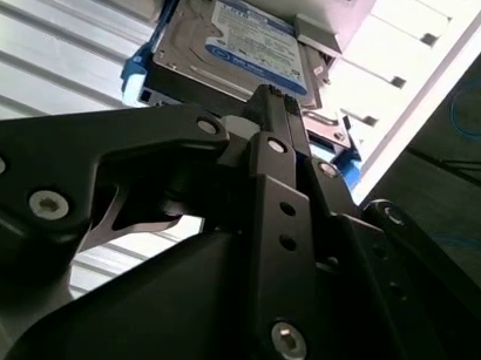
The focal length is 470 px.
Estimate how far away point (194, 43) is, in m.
0.228
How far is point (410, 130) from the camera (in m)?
0.394
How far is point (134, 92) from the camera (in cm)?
19.7
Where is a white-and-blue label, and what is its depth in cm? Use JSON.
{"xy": [256, 42], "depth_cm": 27.0}
